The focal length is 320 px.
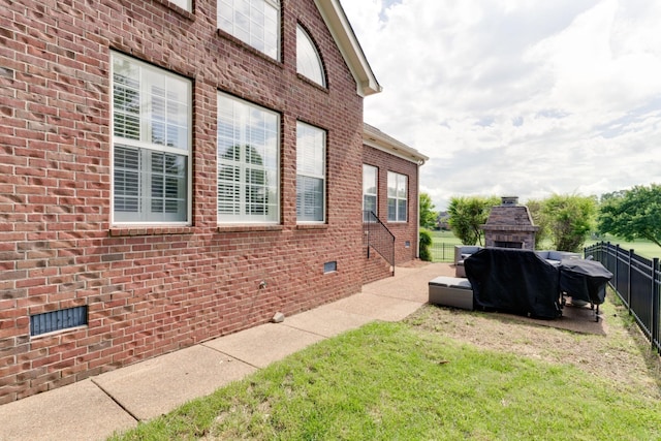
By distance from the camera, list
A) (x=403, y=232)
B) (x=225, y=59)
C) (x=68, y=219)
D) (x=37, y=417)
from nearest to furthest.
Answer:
(x=37, y=417) → (x=68, y=219) → (x=225, y=59) → (x=403, y=232)

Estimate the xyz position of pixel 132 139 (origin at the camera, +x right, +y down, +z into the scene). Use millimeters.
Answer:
(-2491, -1015, 4074)

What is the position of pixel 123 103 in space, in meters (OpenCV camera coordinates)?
(-2.55, -1.44, 3.98)

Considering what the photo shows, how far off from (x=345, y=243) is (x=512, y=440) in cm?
535

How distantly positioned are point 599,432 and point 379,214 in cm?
983

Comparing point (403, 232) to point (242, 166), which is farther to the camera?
point (403, 232)

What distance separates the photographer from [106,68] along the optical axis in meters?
3.71

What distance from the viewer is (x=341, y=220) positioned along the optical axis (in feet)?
24.8

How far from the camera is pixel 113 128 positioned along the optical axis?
12.7 feet

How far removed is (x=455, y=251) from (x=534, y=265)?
6794mm

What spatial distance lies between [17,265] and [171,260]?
1.51 metres

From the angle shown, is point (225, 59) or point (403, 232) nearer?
point (225, 59)

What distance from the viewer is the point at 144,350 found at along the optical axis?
13.3 ft

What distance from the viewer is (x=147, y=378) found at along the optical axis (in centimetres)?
360

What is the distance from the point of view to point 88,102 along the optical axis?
11.7 ft

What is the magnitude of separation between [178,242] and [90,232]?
1.01 metres

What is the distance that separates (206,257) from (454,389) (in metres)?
3.61

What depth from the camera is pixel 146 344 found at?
407 cm

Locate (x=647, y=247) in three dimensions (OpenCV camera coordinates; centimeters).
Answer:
(3370, 286, 3444)

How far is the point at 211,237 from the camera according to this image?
4.79 m

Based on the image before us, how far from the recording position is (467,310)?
6.70m

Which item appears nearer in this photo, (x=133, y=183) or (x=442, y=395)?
(x=442, y=395)

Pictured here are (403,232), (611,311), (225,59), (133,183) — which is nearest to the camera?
(133,183)
